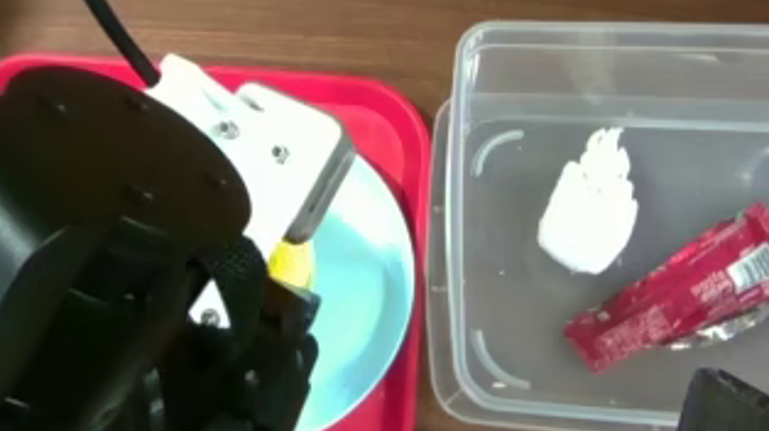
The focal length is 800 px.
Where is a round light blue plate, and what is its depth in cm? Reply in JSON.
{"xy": [361, 236], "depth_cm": 45.5}
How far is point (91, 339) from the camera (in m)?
0.152
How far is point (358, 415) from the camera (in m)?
0.421
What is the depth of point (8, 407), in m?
0.152
